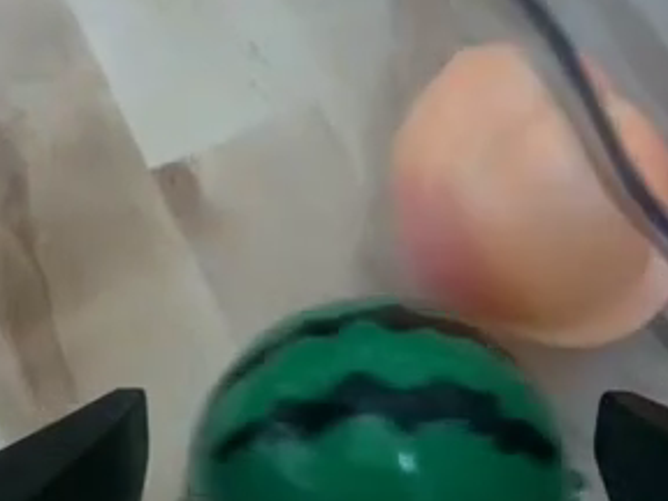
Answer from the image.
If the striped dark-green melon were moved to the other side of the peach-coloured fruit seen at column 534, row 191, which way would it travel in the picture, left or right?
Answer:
Right.
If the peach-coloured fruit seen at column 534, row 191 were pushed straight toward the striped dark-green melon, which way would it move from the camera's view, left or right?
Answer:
Left.
